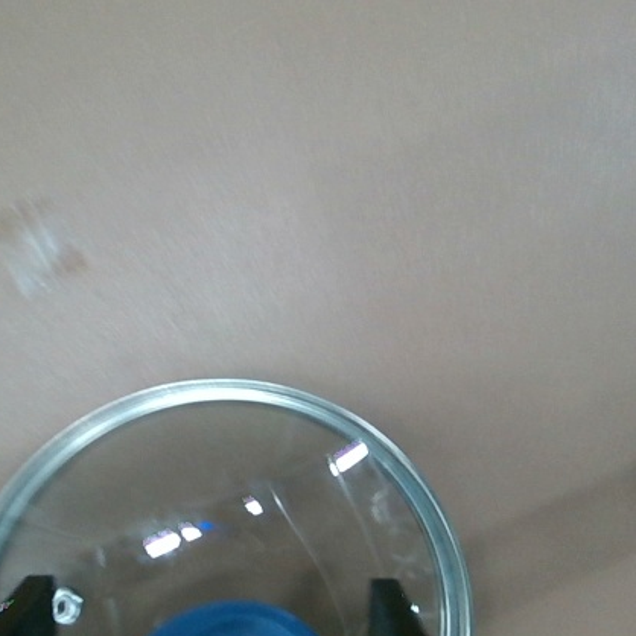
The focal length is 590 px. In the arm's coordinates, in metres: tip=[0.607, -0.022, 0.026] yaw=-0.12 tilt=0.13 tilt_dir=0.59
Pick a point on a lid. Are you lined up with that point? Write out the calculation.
Lid: at (215, 527)
Going straight down, the gripper lands at: (214, 594)
Offset right in the image ≈ 0.002 m
Offset up in the image ≈ 0.010 m
Image right, in the arm's axes = (cos(yaw), sin(yaw)) = (cos(-0.12), sin(-0.12)) = (0.993, -0.120)
Image up, in the arm's axes = (-sin(yaw), cos(yaw)) = (0.120, 0.993)
Move = offset right * image right + offset up * image up = 0.002 * (0.993, -0.120) + 0.010 * (0.120, 0.993) = (0.003, 0.010) m
Goal = tip + move = (0.607, -0.022) + (0.003, 0.010) = (0.610, -0.012) m
Distance to move = sqrt(0.003^2 + 0.010^2) = 0.010 m
Lined up (within 0.02 m)? 0.010 < 0.02, so yes
